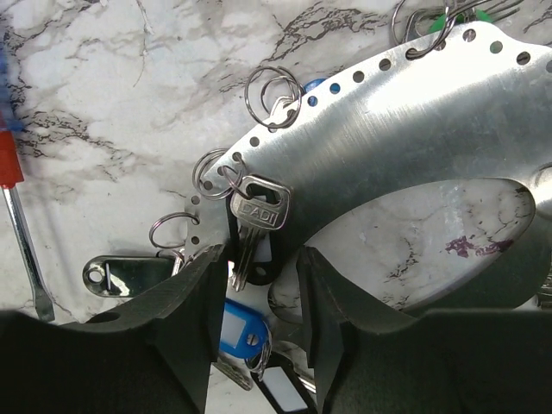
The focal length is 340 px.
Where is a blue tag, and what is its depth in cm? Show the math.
Pixel: (242, 323)
Edge pixels: (241, 358), (248, 308)
Size in the image = √((248 - 241)² + (358 - 308)²) = 50 px
Actual size ≈ 2.3 cm
Depth = focal length × actual size / size in the image = 340 × 2.3 / 50 = 15.6 cm
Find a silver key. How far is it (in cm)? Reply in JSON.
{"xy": [261, 217], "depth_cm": 14.5}
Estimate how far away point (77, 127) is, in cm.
16.2
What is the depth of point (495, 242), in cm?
13.4
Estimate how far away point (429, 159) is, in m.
0.13
